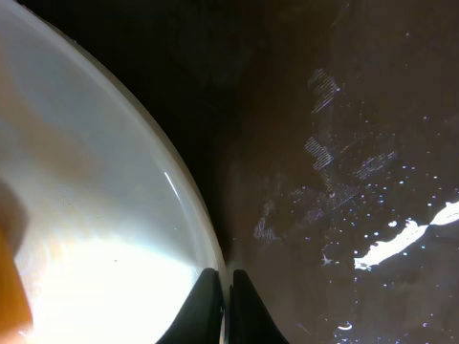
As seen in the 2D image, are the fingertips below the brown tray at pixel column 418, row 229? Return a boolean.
True
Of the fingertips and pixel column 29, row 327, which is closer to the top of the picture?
The fingertips
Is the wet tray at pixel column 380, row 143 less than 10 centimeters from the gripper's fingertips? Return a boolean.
True
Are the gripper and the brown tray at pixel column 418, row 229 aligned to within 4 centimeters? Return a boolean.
False
